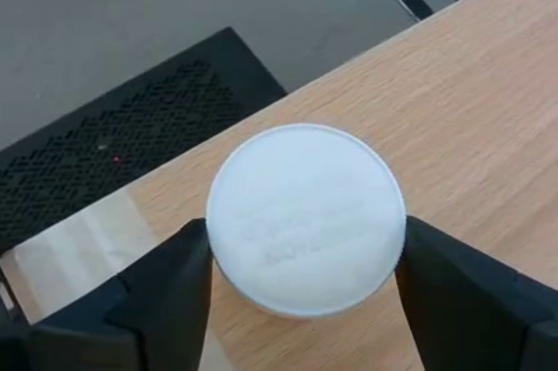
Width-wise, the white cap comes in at 44 mm.
